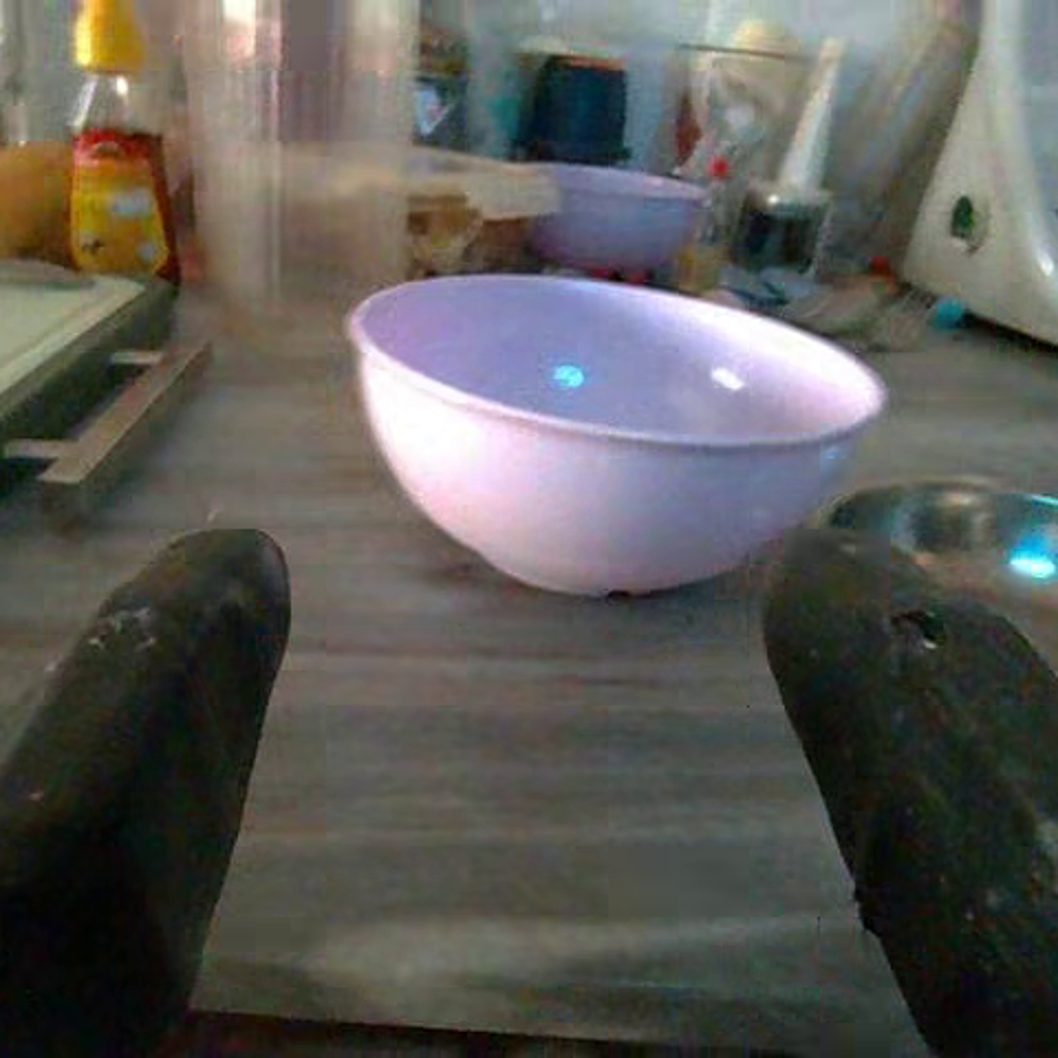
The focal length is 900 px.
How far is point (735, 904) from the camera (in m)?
0.18
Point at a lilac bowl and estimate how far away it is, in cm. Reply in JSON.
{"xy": [607, 435], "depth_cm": 18.9}
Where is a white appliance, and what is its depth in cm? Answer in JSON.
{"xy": [1043, 230], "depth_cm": 51.0}
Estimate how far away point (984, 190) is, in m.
0.56
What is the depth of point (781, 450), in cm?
19.7
